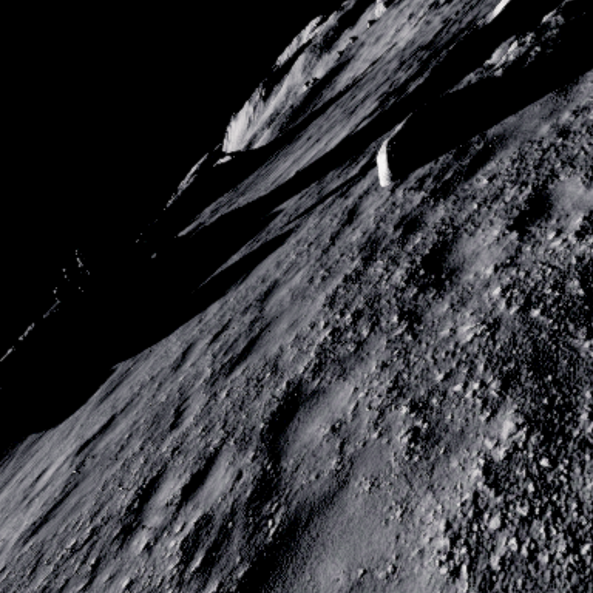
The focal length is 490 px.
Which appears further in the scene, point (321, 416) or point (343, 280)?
point (343, 280)

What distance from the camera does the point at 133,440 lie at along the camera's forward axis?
757 centimetres

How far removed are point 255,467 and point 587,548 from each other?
287cm

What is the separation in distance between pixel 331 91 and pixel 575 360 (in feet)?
232

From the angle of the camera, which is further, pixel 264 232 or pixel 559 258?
pixel 264 232

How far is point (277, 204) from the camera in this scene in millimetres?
16858

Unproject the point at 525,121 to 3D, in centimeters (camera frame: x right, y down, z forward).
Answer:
(302, -231, 660)

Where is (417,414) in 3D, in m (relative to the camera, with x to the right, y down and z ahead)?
(0.84, 0.83, 3.47)

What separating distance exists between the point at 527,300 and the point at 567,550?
1.91 metres

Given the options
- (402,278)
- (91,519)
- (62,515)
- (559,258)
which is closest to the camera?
(559,258)

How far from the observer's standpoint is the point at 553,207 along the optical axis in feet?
14.4

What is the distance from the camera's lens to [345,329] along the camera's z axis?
5.36 meters

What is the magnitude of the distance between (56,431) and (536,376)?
12.7m

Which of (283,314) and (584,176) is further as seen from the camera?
(283,314)

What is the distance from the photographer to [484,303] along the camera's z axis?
156 inches

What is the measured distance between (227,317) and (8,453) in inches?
403

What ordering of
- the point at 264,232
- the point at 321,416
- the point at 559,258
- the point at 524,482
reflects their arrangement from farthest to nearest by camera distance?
the point at 264,232
the point at 321,416
the point at 559,258
the point at 524,482

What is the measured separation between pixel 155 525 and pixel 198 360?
3822 millimetres

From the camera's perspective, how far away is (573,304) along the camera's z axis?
3.27 m

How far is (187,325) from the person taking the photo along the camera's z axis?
11.4 m

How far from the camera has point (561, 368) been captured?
9.62ft

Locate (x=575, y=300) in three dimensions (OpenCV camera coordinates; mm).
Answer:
(1829, 26, 3298)

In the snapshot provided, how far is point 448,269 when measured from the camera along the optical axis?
482cm
